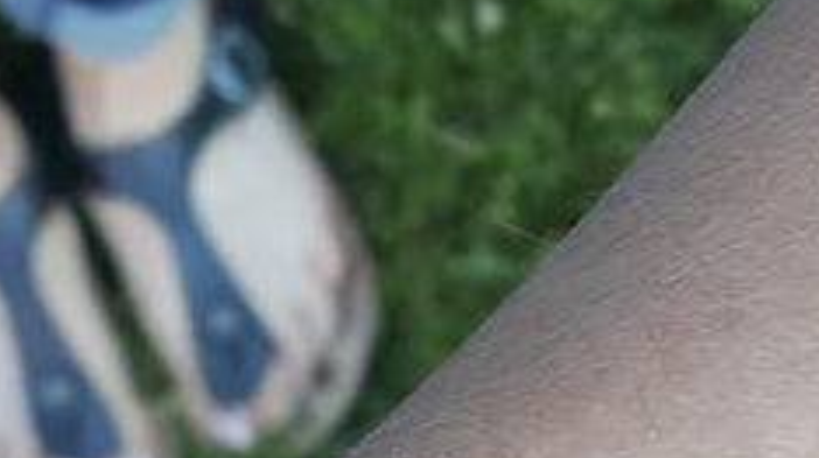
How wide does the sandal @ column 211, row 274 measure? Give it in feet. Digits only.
0.3
